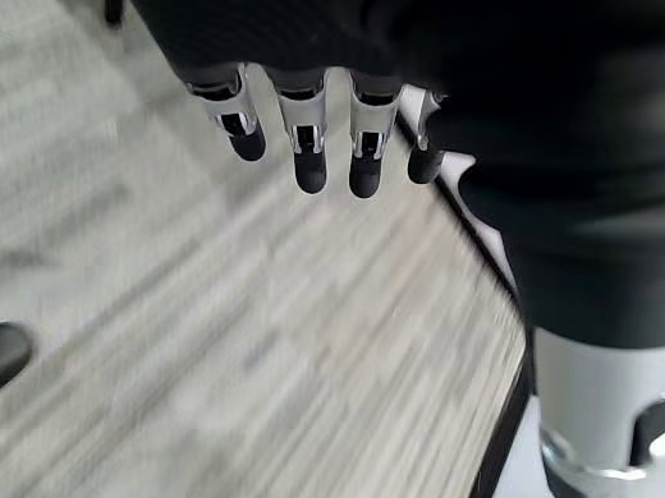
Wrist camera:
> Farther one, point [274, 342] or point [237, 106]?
Point [274, 342], by depth.
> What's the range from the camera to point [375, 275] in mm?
It's about 859 mm away.
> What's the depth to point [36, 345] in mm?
I'd estimate 508 mm.
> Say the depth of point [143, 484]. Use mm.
Point [143, 484] sits about 537 mm away.
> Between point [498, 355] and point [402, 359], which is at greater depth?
Point [498, 355] is further.
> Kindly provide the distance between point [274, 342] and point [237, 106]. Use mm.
Roughly 596 mm.
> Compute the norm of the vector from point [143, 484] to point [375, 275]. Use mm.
Around 535 mm, point to point.
